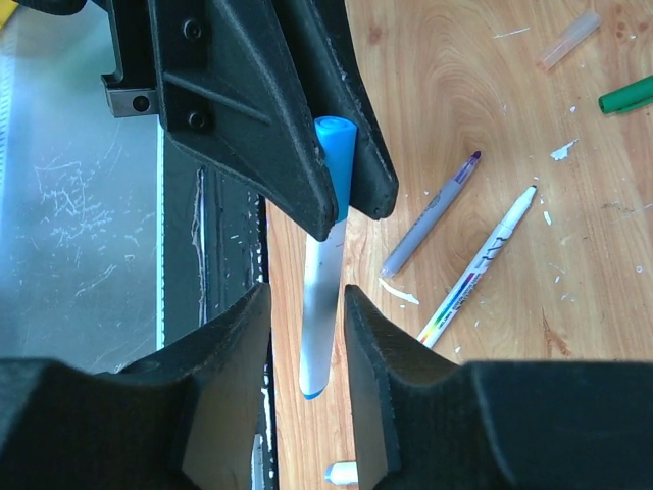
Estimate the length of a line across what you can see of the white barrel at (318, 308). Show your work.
True size ≈ 1.2 cm
Endpoints: (303, 307), (335, 310)
Size in the image = √((335 - 303)² + (310 - 307)²) = 32 px
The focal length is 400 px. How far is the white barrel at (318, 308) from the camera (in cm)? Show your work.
Distance from the camera = focal length · true size / size in the image = 400 · 1.2 / 32 = 15.0 cm
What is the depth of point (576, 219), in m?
0.237
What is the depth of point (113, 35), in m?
0.138
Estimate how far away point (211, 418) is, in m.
0.073
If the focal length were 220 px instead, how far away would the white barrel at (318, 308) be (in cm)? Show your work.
Distance from the camera = focal length · true size / size in the image = 220 · 1.2 / 32 = 8.2 cm
